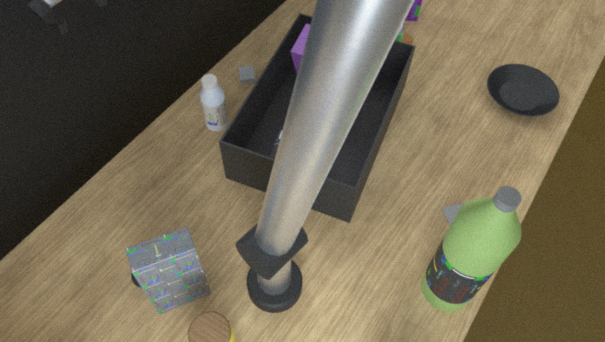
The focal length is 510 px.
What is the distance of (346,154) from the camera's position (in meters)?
1.047

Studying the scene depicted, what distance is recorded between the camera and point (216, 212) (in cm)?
96.9

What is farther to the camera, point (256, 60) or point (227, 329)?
point (256, 60)

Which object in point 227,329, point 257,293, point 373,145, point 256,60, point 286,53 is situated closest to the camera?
point 227,329

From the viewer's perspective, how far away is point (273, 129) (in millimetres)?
1079

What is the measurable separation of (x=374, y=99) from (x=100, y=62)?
0.572 metres

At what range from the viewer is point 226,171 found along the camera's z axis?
0.989 m

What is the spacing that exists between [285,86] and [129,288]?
21.27 inches

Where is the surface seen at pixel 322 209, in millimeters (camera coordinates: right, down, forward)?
(37, 72, 960)

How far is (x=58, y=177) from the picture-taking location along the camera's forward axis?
105.0cm

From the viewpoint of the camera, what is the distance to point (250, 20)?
137.6cm

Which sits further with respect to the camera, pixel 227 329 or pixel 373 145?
pixel 373 145

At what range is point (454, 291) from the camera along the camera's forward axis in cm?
79.8

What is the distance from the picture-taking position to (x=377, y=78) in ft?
3.831

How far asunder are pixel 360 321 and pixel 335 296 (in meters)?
0.060

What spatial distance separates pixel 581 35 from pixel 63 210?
4.101 ft

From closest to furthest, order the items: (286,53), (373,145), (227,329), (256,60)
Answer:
(227,329) < (373,145) < (286,53) < (256,60)

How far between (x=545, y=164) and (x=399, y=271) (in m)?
0.400

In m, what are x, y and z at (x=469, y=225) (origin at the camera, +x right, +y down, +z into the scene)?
(0.223, 0.073, 0.682)

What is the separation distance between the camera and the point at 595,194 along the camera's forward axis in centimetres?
200.7

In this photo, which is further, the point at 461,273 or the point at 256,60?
the point at 256,60

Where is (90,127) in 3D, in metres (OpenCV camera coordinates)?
(-0.438, -0.089, 1.056)

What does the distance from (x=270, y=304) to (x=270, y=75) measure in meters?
0.465
